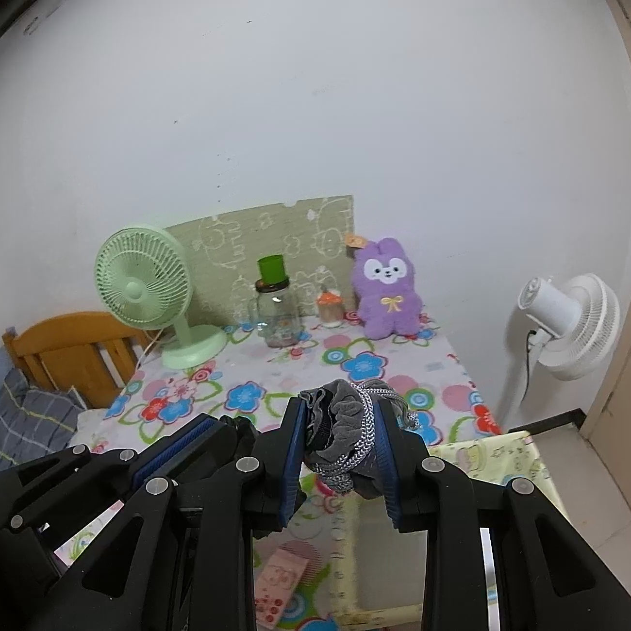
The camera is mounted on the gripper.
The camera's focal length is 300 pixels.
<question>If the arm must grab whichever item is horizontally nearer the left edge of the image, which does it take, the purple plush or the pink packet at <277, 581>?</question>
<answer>the pink packet</answer>
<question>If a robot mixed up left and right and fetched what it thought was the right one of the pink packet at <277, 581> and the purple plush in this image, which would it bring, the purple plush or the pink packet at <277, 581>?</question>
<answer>the pink packet</answer>
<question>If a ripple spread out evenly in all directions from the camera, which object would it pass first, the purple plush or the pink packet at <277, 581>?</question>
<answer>the pink packet</answer>
